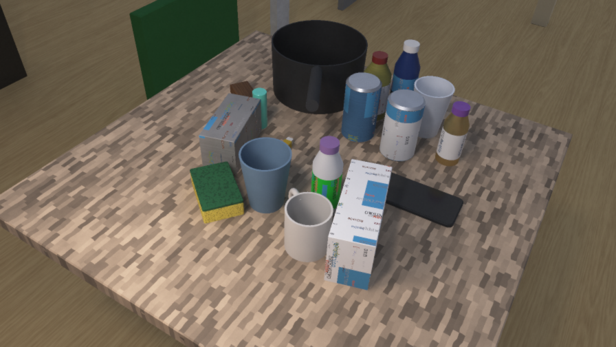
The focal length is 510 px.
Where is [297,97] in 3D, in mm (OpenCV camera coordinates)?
(-22, -156, 1046)

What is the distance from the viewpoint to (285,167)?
0.785 meters

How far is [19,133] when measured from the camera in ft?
7.237

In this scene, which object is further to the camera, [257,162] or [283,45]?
[283,45]

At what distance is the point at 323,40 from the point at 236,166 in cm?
41.8

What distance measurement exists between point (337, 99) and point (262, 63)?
25.6 centimetres

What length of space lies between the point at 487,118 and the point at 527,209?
268 millimetres

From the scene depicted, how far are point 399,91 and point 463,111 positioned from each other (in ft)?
0.388

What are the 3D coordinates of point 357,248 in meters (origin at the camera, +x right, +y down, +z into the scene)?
(0.067, 0.101, 0.687)

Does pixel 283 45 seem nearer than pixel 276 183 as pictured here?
No

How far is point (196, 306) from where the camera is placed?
2.329ft

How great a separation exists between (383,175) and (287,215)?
16.3 centimetres

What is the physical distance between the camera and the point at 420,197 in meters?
0.876

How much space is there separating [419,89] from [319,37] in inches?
11.27

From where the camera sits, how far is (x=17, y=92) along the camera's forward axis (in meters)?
2.434

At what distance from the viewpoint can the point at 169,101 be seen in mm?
1077

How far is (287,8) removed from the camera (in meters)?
2.787

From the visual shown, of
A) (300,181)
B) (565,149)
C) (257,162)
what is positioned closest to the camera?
(257,162)

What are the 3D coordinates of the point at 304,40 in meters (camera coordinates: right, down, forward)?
(-0.007, -0.300, 1.156)

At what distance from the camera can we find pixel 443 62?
279.7cm

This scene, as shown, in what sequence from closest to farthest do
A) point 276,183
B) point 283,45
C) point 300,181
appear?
point 276,183, point 300,181, point 283,45

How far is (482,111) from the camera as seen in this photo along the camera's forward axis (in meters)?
1.094
